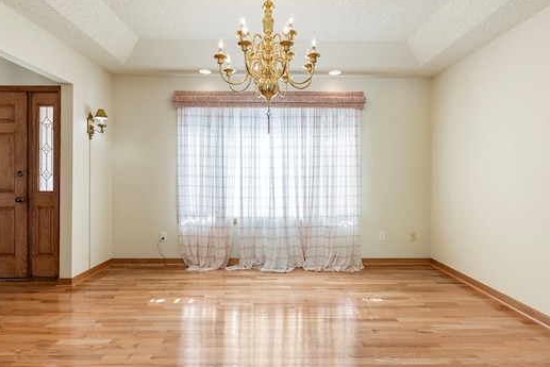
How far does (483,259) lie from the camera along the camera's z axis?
13.5ft

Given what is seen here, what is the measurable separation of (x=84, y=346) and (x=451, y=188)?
14.3 feet

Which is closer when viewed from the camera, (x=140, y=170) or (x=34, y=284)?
(x=34, y=284)

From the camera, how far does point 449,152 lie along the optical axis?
4.89 m

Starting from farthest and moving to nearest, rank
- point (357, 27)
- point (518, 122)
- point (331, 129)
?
point (331, 129) → point (357, 27) → point (518, 122)

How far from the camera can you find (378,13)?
13.1 ft

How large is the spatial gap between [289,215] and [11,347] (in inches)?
132

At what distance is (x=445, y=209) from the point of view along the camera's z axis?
5009 mm

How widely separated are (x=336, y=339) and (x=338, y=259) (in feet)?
7.82

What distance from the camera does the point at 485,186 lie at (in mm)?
4097

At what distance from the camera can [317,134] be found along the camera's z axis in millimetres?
5230

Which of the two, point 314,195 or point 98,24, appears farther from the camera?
point 314,195

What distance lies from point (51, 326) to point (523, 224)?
4257 mm

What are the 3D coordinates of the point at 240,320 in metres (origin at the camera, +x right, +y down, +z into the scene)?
(-0.29, 1.19, 3.27)

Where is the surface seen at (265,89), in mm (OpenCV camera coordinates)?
(-78, -767, 3082)

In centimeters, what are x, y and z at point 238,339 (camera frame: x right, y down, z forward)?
(-28, 119, 288)

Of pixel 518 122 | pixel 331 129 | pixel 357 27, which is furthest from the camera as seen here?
pixel 331 129

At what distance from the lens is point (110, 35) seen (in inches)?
166

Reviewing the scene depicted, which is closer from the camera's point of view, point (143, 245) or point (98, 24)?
point (98, 24)

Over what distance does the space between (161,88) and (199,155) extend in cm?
111

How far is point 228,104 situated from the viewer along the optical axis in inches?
205

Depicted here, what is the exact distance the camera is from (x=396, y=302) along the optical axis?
379 centimetres

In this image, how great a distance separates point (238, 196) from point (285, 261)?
1.11 metres
